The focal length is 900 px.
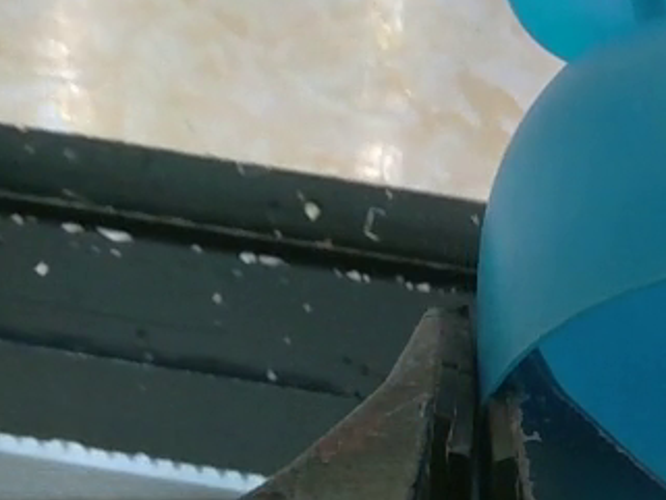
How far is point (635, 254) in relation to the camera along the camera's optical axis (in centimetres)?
10.2

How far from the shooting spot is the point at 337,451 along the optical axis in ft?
0.292

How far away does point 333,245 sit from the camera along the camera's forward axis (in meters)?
0.390

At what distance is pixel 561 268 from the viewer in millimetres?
108

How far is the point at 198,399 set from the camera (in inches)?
16.81

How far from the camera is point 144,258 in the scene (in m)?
0.407

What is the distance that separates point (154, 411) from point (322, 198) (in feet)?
0.437

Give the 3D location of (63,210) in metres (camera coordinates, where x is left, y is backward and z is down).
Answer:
(0.112, -0.409, -0.018)

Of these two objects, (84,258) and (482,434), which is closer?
(482,434)

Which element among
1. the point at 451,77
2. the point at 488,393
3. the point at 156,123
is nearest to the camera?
the point at 488,393

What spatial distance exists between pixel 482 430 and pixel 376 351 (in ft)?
0.971

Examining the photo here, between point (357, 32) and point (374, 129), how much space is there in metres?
0.039

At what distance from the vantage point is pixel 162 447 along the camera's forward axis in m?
0.444

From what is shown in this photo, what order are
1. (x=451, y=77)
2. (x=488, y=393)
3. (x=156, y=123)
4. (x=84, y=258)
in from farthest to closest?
(x=84, y=258) > (x=156, y=123) > (x=451, y=77) > (x=488, y=393)

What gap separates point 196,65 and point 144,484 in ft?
0.691

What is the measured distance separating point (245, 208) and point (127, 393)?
0.108 metres

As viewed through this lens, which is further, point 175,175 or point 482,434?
point 175,175

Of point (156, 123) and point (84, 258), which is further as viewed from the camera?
point (84, 258)

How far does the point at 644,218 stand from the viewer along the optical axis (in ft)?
0.346

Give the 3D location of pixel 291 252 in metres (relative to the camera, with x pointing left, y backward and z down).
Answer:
(0.016, -0.394, 0.001)

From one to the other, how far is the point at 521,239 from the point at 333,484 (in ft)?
0.176

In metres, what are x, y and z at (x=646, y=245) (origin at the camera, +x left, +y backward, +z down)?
(-0.037, -0.101, 0.000)

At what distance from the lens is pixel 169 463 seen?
448mm
